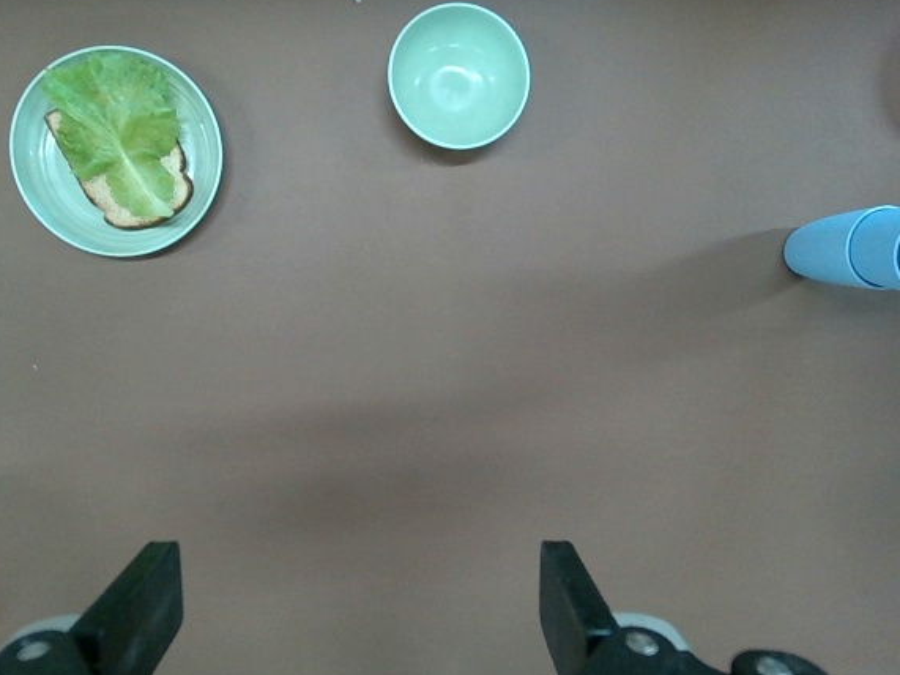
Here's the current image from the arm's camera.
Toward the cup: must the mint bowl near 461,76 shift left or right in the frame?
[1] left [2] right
[2]
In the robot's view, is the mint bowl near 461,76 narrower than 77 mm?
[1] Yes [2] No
[2]
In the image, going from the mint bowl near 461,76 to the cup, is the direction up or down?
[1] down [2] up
[1]
